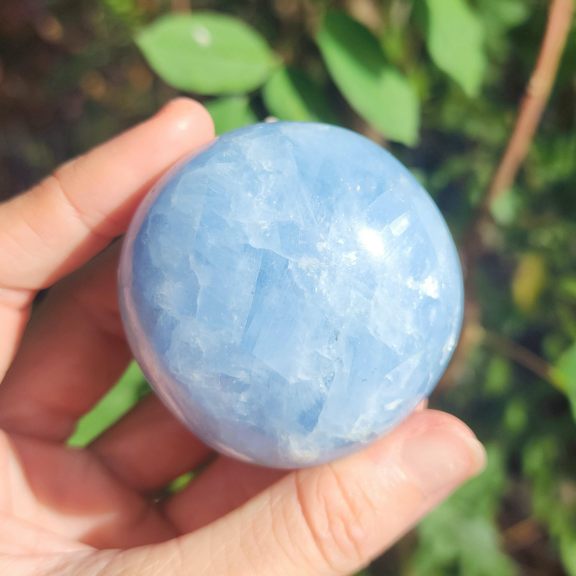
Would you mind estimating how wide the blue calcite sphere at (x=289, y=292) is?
roughly 68 millimeters
